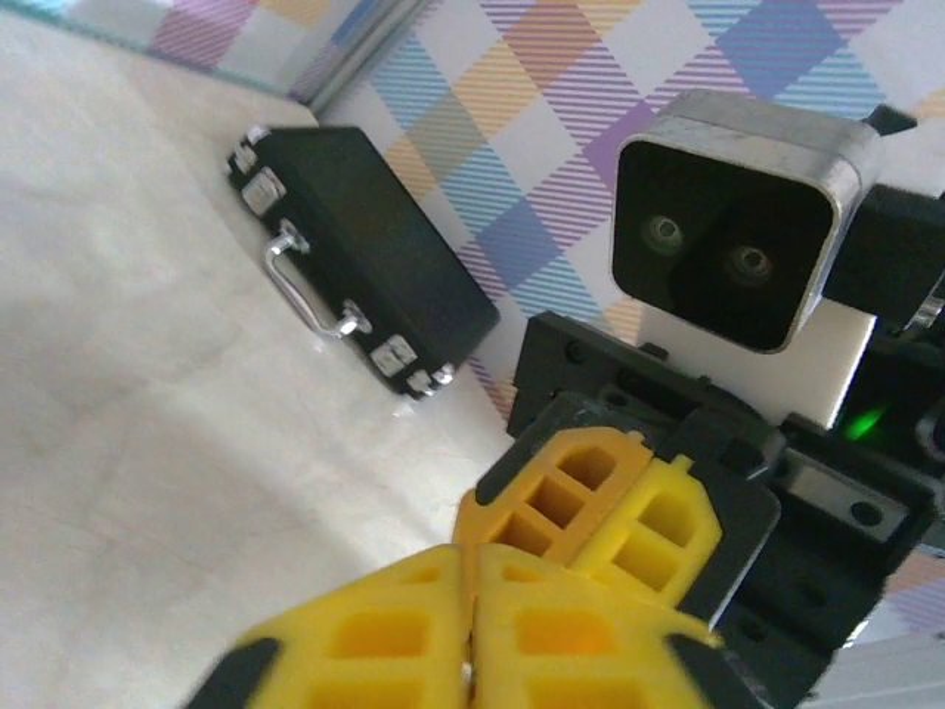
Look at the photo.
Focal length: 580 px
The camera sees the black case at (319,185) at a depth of 55.2 cm.
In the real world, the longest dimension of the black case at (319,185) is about 28.4 cm.
